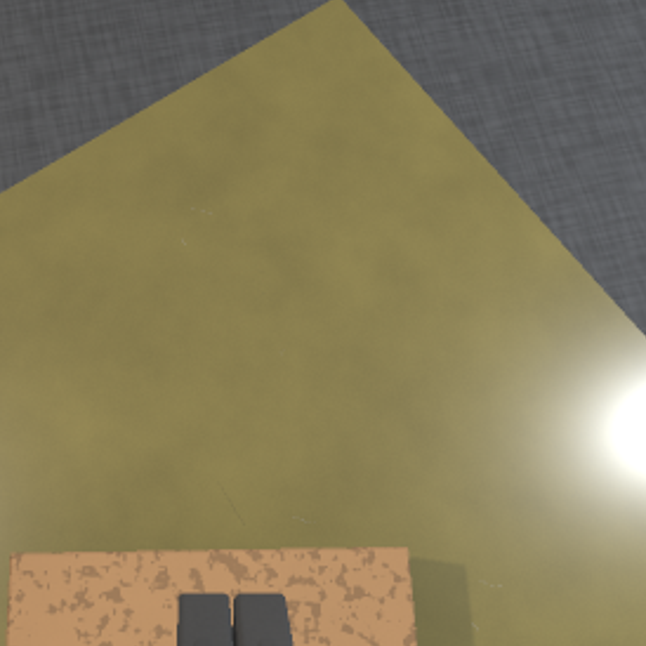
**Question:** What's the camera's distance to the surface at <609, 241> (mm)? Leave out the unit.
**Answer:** 338

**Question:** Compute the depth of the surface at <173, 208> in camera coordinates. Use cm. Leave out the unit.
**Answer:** 30.6

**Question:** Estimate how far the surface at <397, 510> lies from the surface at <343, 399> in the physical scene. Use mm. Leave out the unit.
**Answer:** 47

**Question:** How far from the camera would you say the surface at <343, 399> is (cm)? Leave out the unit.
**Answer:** 29.2

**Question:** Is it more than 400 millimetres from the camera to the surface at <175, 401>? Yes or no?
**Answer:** no

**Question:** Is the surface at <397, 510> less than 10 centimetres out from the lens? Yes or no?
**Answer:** no

